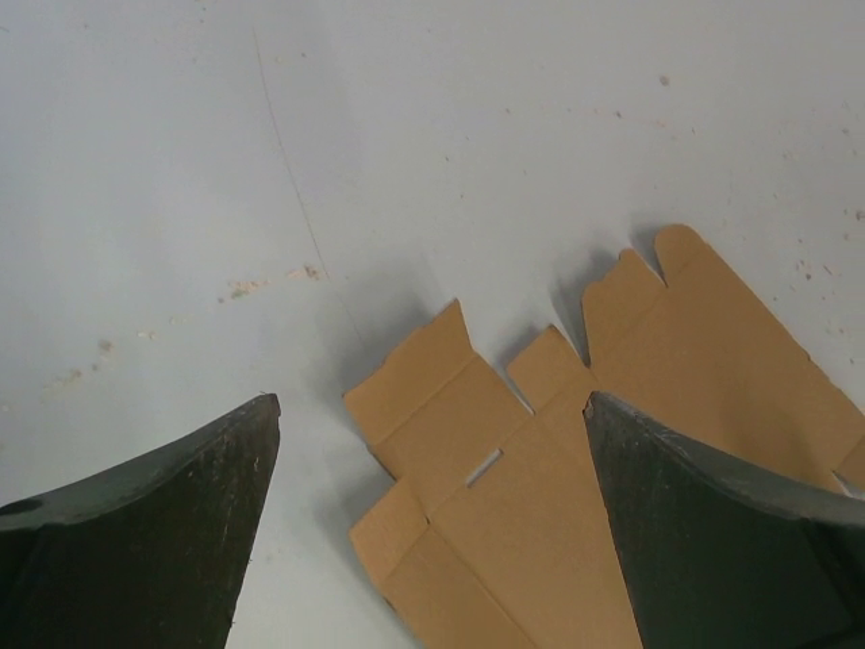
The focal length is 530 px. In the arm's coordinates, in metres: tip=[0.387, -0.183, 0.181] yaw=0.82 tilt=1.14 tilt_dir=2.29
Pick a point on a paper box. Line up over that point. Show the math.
Paper box: pixel (541, 487)
Going straight down, the gripper lands at: (377, 427)
Gap right in the image ≈ 0.102 m
Gap up in the image ≈ -0.035 m
Image right, in the arm's axes = (cos(yaw), sin(yaw)) = (cos(0.82), sin(0.82)) = (0.682, 0.731)
Image up, in the arm's axes = (-sin(yaw), cos(yaw)) = (-0.731, 0.682)
Move = gap right × image right + gap up × image up = 0.102 × (0.682, 0.731) + (-0.035) × (-0.731, 0.682) = (0.095, 0.051) m
New position = tip + move = (0.387, -0.183) + (0.095, 0.051) = (0.482, -0.132) m
Distance to move = √(0.095² + 0.051²) = 0.108 m
Already lined up (within 0.02 m)? 0.108 ≥ 0.02, so no
